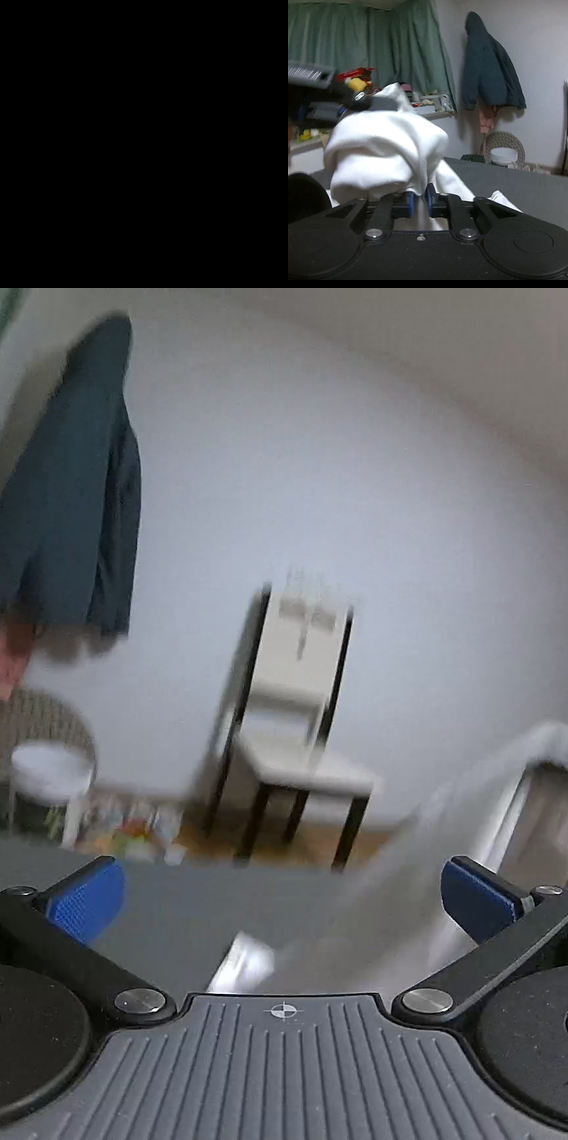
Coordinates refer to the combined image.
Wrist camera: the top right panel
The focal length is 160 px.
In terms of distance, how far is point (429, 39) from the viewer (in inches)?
46.54

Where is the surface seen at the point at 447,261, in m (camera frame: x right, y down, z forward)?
(0.007, 0.039, 0.040)

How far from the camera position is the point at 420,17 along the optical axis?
46.00 inches

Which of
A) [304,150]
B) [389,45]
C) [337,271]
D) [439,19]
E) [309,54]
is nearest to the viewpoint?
[337,271]

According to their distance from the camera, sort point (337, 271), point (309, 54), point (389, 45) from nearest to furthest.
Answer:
point (337, 271), point (309, 54), point (389, 45)

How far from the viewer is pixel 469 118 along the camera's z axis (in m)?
1.572

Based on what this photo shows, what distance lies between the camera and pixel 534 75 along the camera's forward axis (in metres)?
1.127

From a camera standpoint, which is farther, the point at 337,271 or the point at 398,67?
the point at 398,67

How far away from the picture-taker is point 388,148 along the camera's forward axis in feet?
0.372

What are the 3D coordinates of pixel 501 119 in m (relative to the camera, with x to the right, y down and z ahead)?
(0.731, -0.209, 1.464)

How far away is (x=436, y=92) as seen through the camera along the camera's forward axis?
1.297 m

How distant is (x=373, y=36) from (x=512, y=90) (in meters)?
1.372

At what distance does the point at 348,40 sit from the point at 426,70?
77.5 centimetres

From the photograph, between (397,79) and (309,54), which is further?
(397,79)

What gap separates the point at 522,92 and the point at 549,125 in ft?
1.318

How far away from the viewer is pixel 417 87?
143.3 centimetres

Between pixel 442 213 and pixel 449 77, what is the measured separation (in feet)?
4.326

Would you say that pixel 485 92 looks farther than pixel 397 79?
No

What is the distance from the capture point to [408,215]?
8.7 centimetres

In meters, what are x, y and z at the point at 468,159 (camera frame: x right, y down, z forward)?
(0.328, 0.160, 1.273)

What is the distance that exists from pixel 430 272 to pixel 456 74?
58.89 inches

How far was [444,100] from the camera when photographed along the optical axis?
4.127 feet

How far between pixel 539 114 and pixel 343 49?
1854mm
